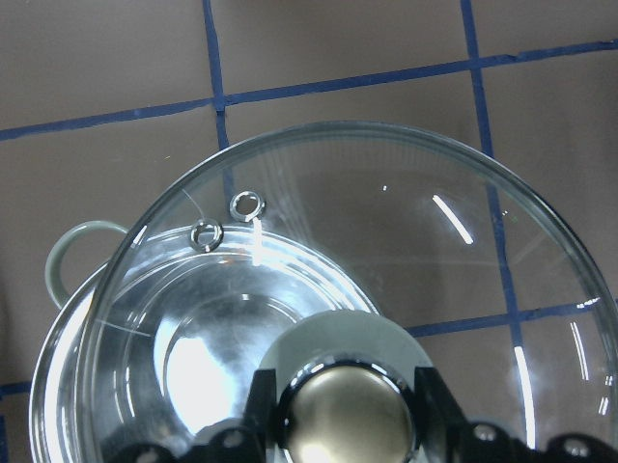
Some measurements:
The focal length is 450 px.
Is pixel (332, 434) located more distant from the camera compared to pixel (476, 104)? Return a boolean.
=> False
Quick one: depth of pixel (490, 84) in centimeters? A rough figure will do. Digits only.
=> 42
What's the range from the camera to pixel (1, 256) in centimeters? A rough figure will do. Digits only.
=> 42
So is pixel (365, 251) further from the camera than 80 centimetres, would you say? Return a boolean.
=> False
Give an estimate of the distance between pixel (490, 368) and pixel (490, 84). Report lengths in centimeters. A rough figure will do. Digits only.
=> 26
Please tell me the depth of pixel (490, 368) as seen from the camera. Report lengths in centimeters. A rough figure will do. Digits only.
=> 40
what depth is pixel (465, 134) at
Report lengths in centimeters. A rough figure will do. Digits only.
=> 41
